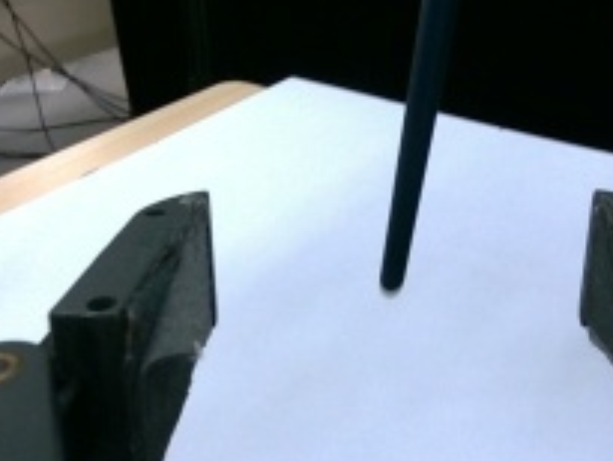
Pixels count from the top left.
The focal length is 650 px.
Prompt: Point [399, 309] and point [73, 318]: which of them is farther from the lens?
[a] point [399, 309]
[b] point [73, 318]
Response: a

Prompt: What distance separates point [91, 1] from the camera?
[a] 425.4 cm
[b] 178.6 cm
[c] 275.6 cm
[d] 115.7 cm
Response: b

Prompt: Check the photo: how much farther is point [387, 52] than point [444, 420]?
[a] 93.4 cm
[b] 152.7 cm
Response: a

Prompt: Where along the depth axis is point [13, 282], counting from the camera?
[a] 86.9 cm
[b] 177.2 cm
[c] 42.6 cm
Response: c

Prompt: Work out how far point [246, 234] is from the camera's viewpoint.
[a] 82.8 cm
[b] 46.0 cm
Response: b

